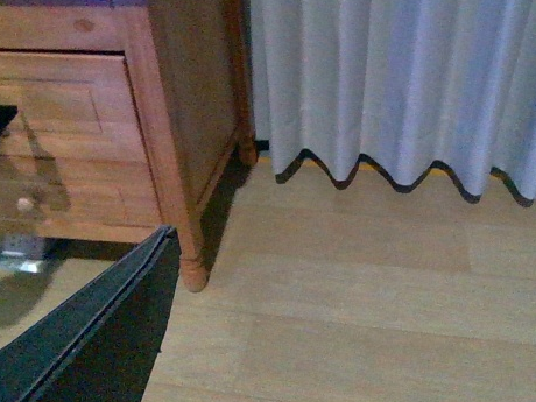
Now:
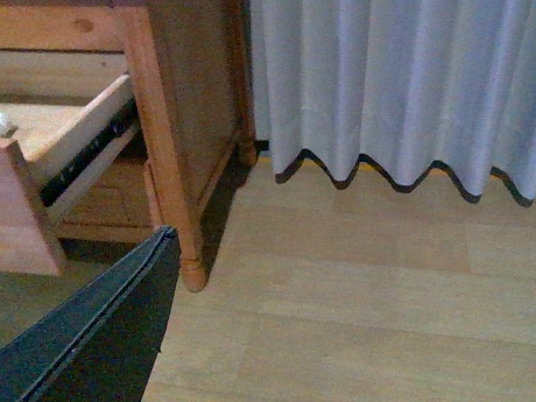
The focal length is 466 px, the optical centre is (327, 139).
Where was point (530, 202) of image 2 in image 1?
[530, 202]
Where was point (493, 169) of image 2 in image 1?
[493, 169]
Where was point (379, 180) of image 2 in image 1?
[379, 180]
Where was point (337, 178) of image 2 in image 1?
[337, 178]
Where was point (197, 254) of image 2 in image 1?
[197, 254]
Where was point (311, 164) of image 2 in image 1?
[311, 164]
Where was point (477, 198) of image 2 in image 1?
[477, 198]
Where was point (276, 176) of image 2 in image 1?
[276, 176]
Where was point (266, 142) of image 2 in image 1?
[266, 142]
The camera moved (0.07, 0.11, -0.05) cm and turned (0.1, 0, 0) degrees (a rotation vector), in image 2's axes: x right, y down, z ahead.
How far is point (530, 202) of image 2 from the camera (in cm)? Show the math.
In image 1: (530, 202)
Lens distortion: small
Corrected for the turn = (530, 202) rotated by (-0.1, 0, 0) degrees = (530, 203)
Disparity in y = 203 - 202 = 1 px, too small to triangulate
Depth by eye ~ 92.5 cm
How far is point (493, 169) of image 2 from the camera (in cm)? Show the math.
In image 1: (493, 169)
Lens distortion: small
Corrected for the turn = (493, 169) rotated by (-0.1, 0, 0) degrees = (493, 170)
Disparity in y = 170 - 169 = 1 px, too small to triangulate
Depth by eye ~ 100.0 cm
